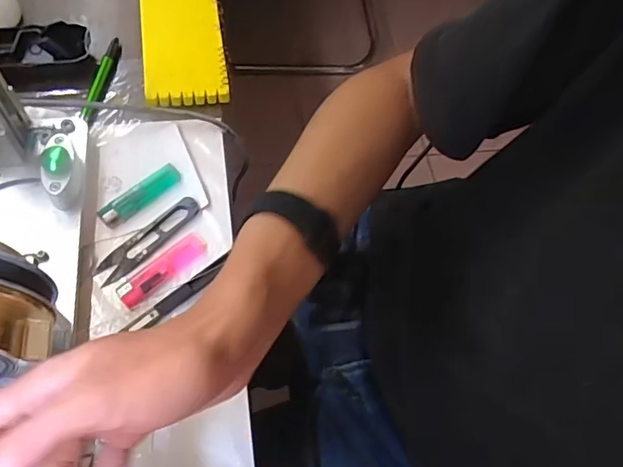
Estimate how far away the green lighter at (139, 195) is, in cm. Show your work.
Edges: (102, 222), (178, 170)
Physical span ~ 8.1 cm
Span in pixels = sqrt((178 - 102)**2 + (222 - 170)**2) = 92 px
Focal length ~ 510 px
Distance from the camera = focal length * physical span / span in pixels = 510 * 8.1 / 92 = 44.9 cm
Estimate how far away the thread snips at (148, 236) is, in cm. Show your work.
Edges: (97, 276), (195, 200)
Physical span ~ 10.5 cm
Span in pixels = sqrt((195 - 97)**2 + (276 - 200)**2) = 124 px
Distance from the camera = focal length * physical span / span in pixels = 510 * 10.5 / 124 = 43.2 cm
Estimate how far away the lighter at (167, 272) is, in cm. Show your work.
Edges: (120, 302), (204, 240)
Physical span ~ 8.5 cm
Span in pixels = sqrt((204 - 120)**2 + (302 - 240)**2) = 104 px
Distance from the camera = focal length * physical span / span in pixels = 510 * 8.5 / 104 = 41.7 cm
